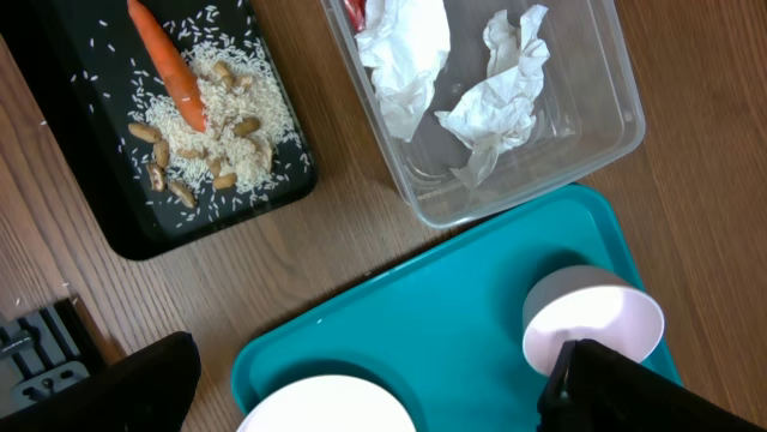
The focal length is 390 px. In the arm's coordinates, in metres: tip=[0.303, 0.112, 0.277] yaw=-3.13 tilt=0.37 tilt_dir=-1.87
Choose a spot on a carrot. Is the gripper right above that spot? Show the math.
Carrot: at (176, 76)
Going straight down, the gripper lands at: (349, 220)
Offset right in the image ≈ -0.145 m
Offset up in the image ≈ 0.124 m
Image right, in the arm's axes = (cos(yaw), sin(yaw)) = (cos(-3.13), sin(-3.13)) = (-1.000, -0.012)
Image up, in the arm's axes = (-sin(yaw), cos(yaw)) = (0.012, -1.000)
Move = offset right * image right + offset up * image up = -0.145 * (-1.000, -0.012) + 0.124 * (0.012, -1.000) = (0.146, -0.122) m
Target = tip + move = (0.303, 0.112) + (0.146, -0.122) = (0.449, -0.010) m
Length of the move = sqrt(0.146^2 + (-0.122)^2) = 0.190 m
Lined up (within 0.02 m)? 0.190 >= 0.02, so no
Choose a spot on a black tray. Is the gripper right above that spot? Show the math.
Black tray: at (49, 28)
Going straight down, the gripper lands at: (349, 220)
Offset right in the image ≈ -0.256 m
Offset up in the image ≈ 0.165 m
Image right, in the arm's axes = (cos(yaw), sin(yaw)) = (cos(-3.13), sin(-3.13)) = (-1.000, -0.012)
Image up, in the arm's axes = (-sin(yaw), cos(yaw)) = (0.012, -1.000)
Move = offset right * image right + offset up * image up = -0.256 * (-1.000, -0.012) + 0.165 * (0.012, -1.000) = (0.258, -0.162) m
Target = tip + move = (0.303, 0.112) + (0.258, -0.162) = (0.561, -0.050) m
Length of the move = sqrt(0.258^2 + (-0.162)^2) = 0.305 m
Lined up (within 0.02 m)? 0.305 >= 0.02, so no
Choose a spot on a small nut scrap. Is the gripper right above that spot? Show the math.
Small nut scrap: at (176, 186)
Going straight down, the gripper lands at: (349, 220)
Offset right in the image ≈ -0.157 m
Offset up in the image ≈ 0.032 m
Image right, in the arm's axes = (cos(yaw), sin(yaw)) = (cos(-3.13), sin(-3.13)) = (-1.000, -0.012)
Image up, in the arm's axes = (-sin(yaw), cos(yaw)) = (0.012, -1.000)
Move = offset right * image right + offset up * image up = -0.157 * (-1.000, -0.012) + 0.032 * (0.012, -1.000) = (0.157, -0.030) m
Target = tip + move = (0.303, 0.112) + (0.157, -0.030) = (0.460, 0.082) m
Length of the move = sqrt(0.157^2 + (-0.030)^2) = 0.160 m
Lined up (within 0.02 m)? 0.160 >= 0.02, so no
